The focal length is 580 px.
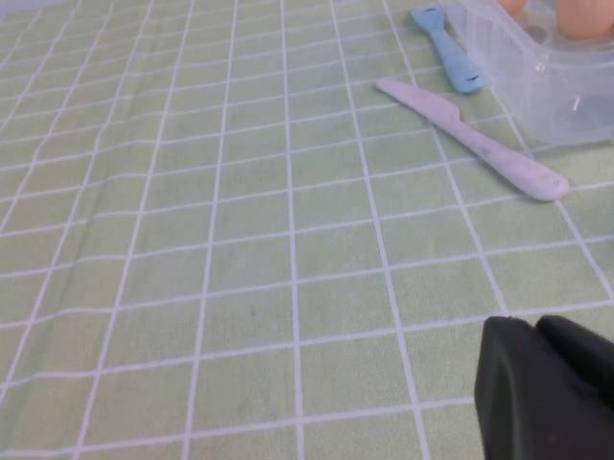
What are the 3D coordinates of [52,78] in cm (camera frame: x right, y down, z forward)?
(-25.8, -15.9, 59.2)

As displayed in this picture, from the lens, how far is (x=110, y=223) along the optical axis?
15.33 inches

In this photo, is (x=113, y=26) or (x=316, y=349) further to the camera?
(x=113, y=26)

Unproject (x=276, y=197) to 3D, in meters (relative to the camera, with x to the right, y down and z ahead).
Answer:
(-0.021, -0.025, 0.378)

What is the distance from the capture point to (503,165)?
349 mm

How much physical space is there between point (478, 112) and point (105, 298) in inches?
10.62

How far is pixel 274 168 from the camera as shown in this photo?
0.403m

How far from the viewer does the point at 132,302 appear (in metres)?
0.332

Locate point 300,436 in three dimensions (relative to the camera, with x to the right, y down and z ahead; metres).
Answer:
(-0.004, 0.086, 0.250)

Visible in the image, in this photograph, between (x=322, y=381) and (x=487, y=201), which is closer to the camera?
(x=322, y=381)

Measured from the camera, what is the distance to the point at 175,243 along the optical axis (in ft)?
1.193

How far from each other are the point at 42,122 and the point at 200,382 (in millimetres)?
351

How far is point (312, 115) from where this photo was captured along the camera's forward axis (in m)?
0.444

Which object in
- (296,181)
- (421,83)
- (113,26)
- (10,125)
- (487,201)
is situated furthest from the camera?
(113,26)

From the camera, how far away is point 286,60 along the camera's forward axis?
1.701 feet

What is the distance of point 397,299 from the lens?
11.63 inches

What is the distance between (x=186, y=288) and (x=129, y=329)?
0.038 meters

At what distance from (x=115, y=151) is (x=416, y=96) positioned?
23.4 cm

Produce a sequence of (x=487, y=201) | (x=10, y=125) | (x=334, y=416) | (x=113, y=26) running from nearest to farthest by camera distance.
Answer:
(x=334, y=416)
(x=487, y=201)
(x=10, y=125)
(x=113, y=26)

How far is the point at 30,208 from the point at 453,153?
0.301m

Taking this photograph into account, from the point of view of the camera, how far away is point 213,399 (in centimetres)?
27.3

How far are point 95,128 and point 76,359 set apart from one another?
0.251 meters

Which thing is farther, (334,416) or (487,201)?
(487,201)
